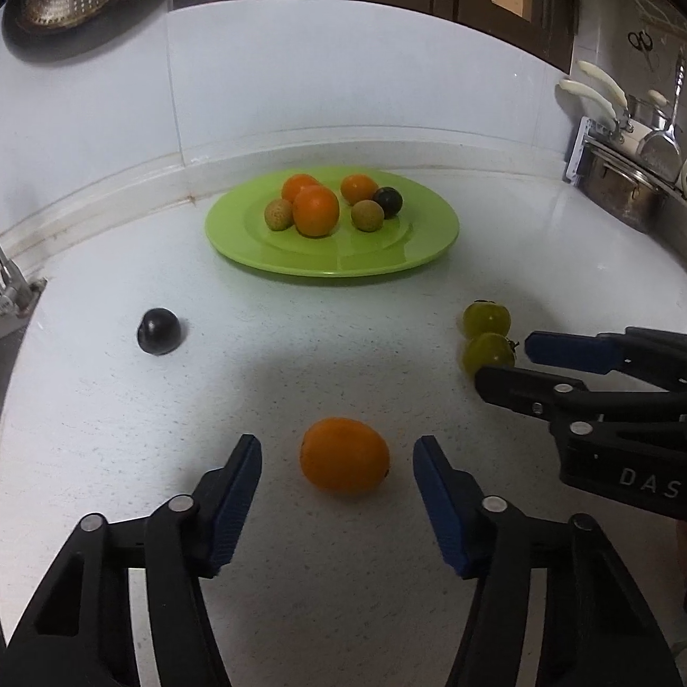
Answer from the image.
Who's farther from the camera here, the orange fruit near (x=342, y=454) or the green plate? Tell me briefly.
The green plate, I'd say.
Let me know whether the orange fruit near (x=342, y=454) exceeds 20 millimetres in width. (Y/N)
Y
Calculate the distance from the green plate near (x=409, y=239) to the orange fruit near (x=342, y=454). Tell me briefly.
Close to 188 millimetres.
